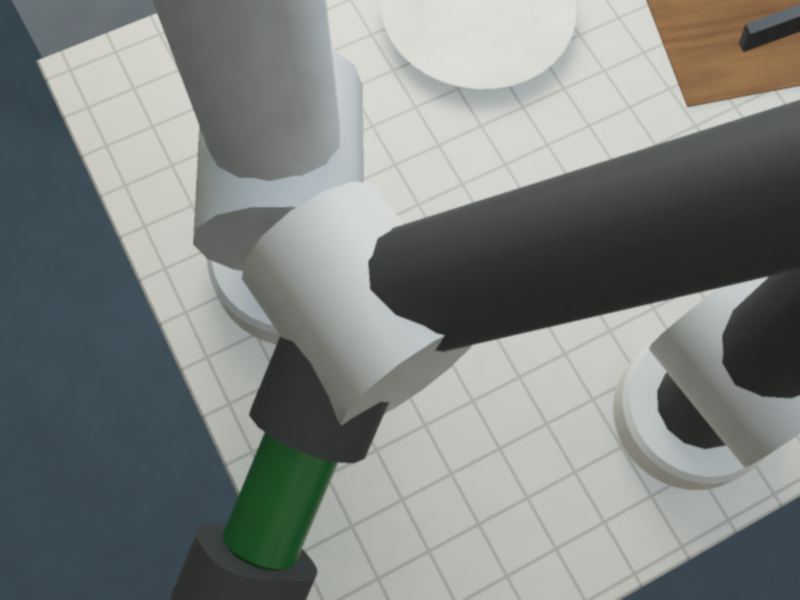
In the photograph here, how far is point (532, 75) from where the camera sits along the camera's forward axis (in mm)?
766

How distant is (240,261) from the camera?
0.57 m

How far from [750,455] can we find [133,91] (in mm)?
531

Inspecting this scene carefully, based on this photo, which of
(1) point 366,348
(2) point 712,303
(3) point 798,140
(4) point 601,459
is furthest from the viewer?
(4) point 601,459

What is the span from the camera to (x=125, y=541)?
1.23 m

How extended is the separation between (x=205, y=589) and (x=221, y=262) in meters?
0.20

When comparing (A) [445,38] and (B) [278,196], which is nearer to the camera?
(B) [278,196]

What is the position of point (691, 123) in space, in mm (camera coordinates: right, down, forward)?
(234, -141, 774)

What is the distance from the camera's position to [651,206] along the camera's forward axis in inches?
14.49

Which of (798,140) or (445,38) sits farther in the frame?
(445,38)

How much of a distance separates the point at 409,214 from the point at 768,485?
32.3 cm

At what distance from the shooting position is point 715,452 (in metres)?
0.64

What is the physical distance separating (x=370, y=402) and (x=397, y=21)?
17.00 inches

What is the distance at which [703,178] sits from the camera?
0.36m

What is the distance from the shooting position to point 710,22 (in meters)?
0.81

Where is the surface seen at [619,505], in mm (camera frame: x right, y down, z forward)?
(151, 142, 665)

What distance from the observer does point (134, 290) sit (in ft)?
4.44

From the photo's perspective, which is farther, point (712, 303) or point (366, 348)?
point (712, 303)

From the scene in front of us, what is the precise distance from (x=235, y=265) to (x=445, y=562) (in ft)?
0.81

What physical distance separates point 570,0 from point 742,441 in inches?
16.23

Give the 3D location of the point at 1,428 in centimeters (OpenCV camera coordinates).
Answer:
(-52.8, 17.0, 128.0)

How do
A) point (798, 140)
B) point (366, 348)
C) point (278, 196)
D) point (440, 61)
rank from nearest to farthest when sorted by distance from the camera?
point (798, 140) → point (366, 348) → point (278, 196) → point (440, 61)

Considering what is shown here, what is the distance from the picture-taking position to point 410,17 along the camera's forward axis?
0.79 meters
